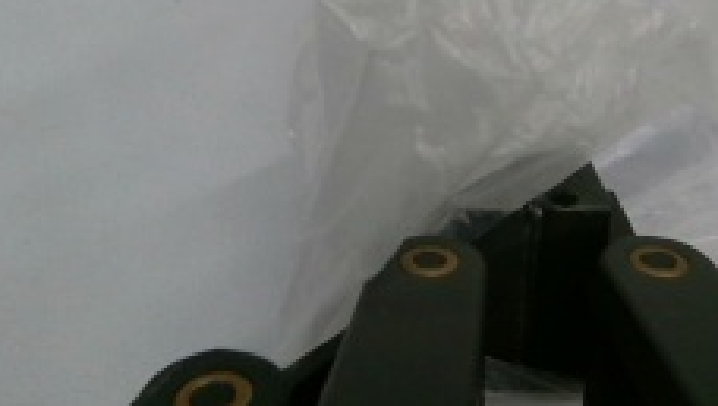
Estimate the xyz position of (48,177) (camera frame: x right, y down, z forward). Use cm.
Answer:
(-4.5, -0.4, 10.5)

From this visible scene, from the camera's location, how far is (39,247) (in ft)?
0.337

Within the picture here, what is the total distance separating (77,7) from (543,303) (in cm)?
8.6

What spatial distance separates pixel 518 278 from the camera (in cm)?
8.2

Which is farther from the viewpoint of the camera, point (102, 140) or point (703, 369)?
point (102, 140)

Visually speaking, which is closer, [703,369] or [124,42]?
[703,369]

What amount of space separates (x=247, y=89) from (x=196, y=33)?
15 millimetres

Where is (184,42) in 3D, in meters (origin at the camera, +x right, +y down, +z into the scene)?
(-0.029, -0.027, 0.114)

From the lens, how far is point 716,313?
0.063 m

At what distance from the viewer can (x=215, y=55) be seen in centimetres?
11.5

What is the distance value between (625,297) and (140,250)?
6.9cm

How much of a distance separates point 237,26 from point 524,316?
2.71 inches

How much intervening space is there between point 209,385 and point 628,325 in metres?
0.039

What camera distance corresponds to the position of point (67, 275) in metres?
0.102

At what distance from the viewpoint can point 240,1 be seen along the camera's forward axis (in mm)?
119

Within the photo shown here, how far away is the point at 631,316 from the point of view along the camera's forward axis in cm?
6.4

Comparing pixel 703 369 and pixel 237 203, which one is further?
pixel 237 203

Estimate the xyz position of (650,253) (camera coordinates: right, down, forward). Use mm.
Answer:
(32, 6, 73)

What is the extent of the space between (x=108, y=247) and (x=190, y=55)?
3.3 centimetres

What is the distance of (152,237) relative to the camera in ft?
0.344

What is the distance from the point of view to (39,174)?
10.5cm
